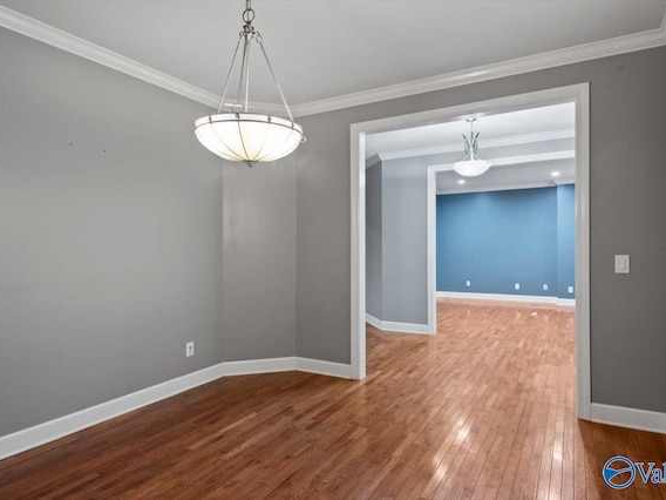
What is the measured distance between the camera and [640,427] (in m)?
2.77

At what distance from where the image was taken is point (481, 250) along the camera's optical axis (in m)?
10.0

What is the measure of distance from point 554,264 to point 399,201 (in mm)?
4855

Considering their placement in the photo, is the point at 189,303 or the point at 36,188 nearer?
the point at 36,188

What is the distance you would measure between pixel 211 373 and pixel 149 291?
1084mm

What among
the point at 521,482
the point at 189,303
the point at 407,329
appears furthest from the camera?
the point at 407,329

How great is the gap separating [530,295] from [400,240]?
4738 millimetres

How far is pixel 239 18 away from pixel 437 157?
418cm

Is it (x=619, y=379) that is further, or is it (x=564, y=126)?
(x=564, y=126)

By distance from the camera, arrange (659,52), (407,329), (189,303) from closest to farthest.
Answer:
(659,52) < (189,303) < (407,329)

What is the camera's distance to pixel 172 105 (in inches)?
144

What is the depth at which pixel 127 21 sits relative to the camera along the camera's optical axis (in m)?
2.69

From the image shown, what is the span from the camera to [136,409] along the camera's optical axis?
335cm

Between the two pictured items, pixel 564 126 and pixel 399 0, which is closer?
pixel 399 0

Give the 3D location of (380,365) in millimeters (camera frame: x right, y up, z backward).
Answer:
(523, -1264, -4490)

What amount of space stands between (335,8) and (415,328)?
4.74 metres

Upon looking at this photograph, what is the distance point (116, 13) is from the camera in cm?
260

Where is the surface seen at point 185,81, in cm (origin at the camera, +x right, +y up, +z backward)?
(-129, 147, -366)

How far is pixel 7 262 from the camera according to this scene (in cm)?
263

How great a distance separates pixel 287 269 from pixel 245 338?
0.82 metres

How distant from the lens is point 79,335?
2.99 meters

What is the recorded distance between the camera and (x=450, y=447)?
2.58 metres

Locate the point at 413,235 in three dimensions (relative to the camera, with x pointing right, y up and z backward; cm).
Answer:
(125, 23, -635)
